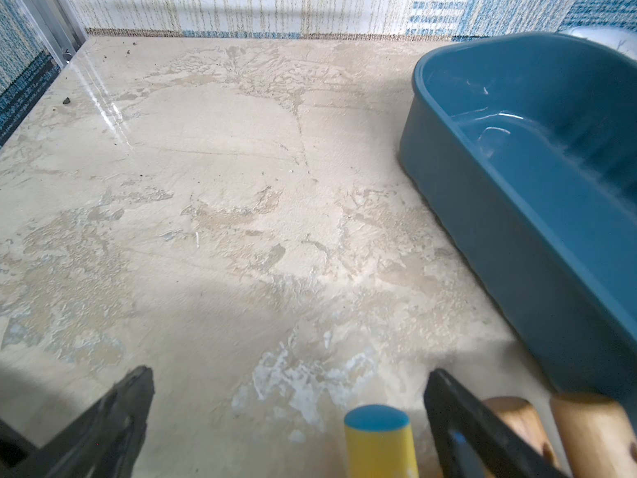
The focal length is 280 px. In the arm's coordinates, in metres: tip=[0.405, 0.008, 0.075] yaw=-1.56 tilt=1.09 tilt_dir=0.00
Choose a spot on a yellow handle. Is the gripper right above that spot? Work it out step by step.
Yellow handle: pixel (378, 437)
Spot straight below the gripper: (294, 398)
Offset right in the picture ≈ 0.030 m
Offset up in the picture ≈ -0.015 m
Picture right, in the arm's axes = (cos(yaw), sin(yaw)) = (cos(-1.56), sin(-1.56)) = (0.011, -1.000)
Picture up, in the arm's axes = (-sin(yaw), cos(yaw)) = (1.000, 0.011)
Move = offset right * picture right + offset up * picture up = 0.030 * (0.011, -1.000) + (-0.015) * (1.000, 0.011) = (-0.015, -0.030) m
New position = tip + move = (0.405, 0.008) + (-0.015, -0.030) = (0.390, -0.022) m
Distance to move = sqrt((-0.015)^2 + (-0.030)^2) = 0.034 m
Lined up (within 0.02 m)? 0.034 >= 0.02, so no
